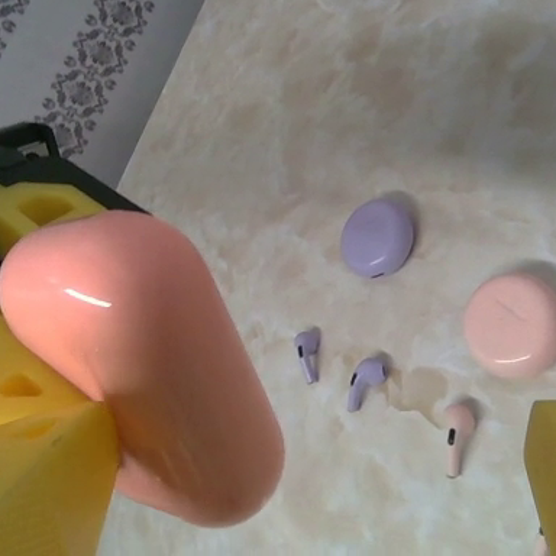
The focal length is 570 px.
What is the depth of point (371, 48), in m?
0.447
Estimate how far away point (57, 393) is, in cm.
9.2
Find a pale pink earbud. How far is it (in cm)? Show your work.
Position in the image: (461, 422)
Endpoints: (459, 403), (461, 462)
Size in the image = sqrt((461 - 459)^2 + (462 - 403)^2) = 59 px
Physical size ≈ 2.8 cm
Depth = focal length * physical size / size in the image = 570 * 2.8 / 59 = 27.1 cm
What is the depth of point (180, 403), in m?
0.087
